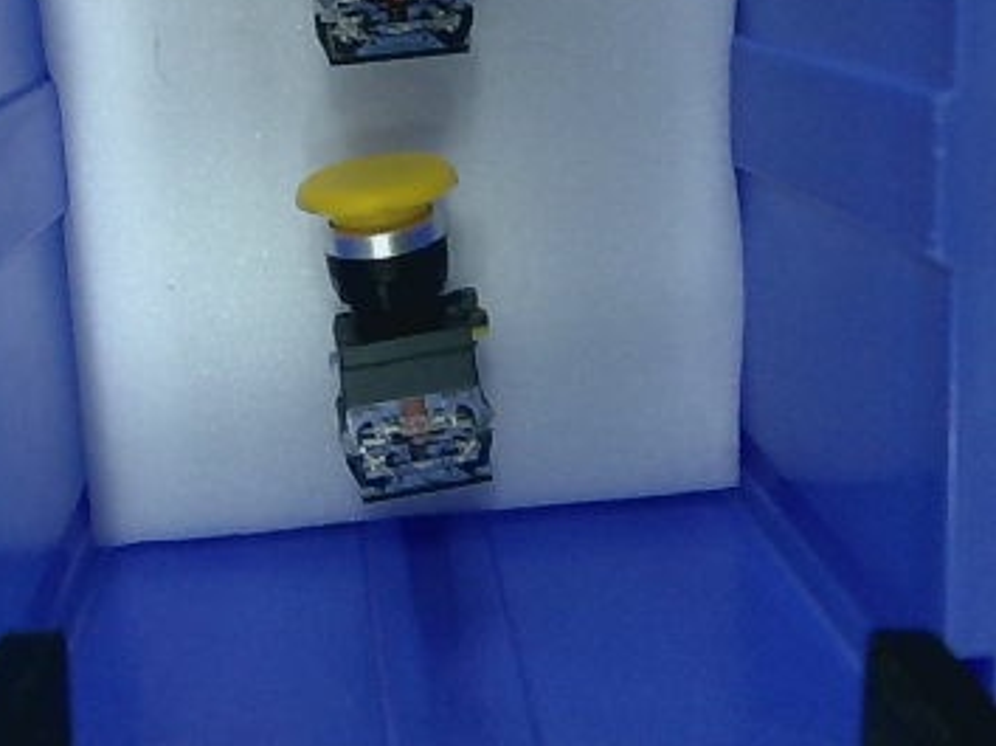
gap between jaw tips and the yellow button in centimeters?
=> 14.9cm.
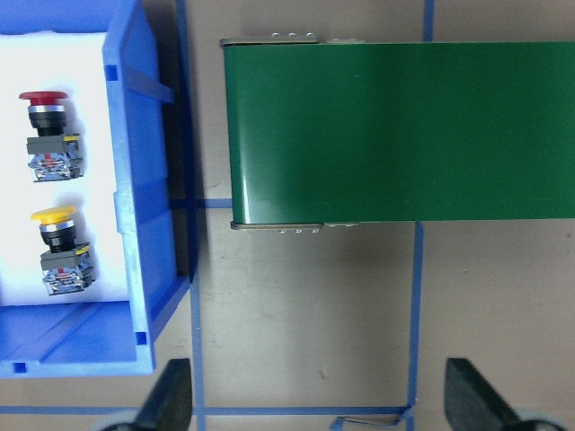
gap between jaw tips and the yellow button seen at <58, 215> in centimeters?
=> 31.6cm.
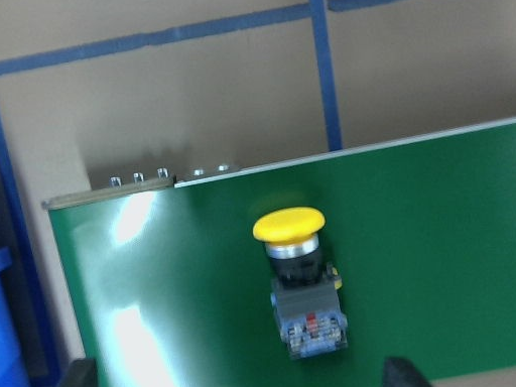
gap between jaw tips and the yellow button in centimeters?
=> 12.0cm.
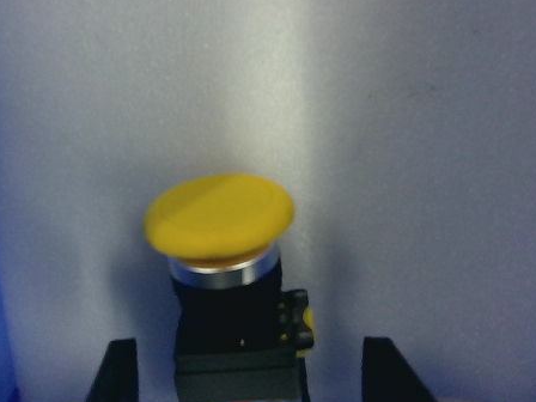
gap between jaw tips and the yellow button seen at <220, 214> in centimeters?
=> 4.5cm.
